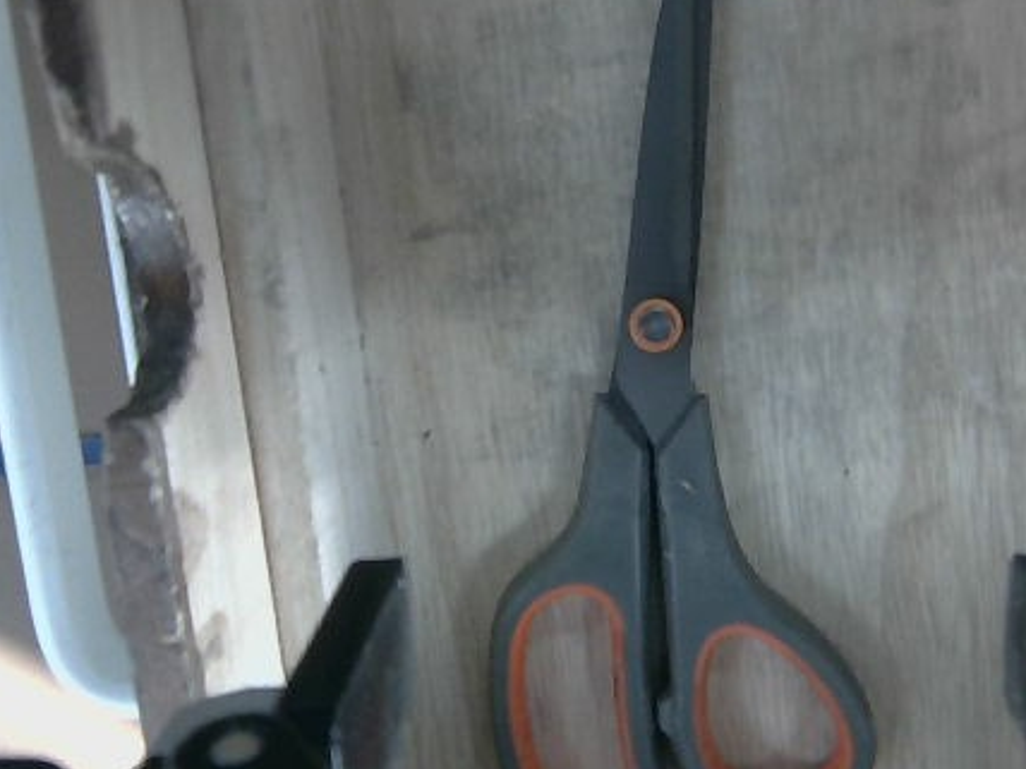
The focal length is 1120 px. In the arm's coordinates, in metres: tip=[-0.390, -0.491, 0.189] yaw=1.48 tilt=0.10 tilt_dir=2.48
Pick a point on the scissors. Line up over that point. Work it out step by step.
Scissors: at (660, 530)
Going straight down, the gripper lands at: (677, 470)
Gap right in the picture ≈ -0.003 m
Gap up in the picture ≈ -0.012 m
Picture right, in the arm's axes = (cos(yaw), sin(yaw)) = (cos(1.48), sin(1.48)) = (0.091, 0.996)
Picture up, in the arm's axes = (-sin(yaw), cos(yaw)) = (-0.996, 0.091)
Move = gap right × picture right + gap up × picture up = -0.003 × (0.091, 0.996) + (-0.012) × (-0.996, 0.091) = (0.012, -0.004) m
New position = tip + move = (-0.390, -0.491) + (0.012, -0.004) = (-0.378, -0.495) m
Length of the move = √(0.012² + (-0.004)²) = 0.013 m
Lined up already (within 0.02 m)? 0.013 < 0.02, so yes
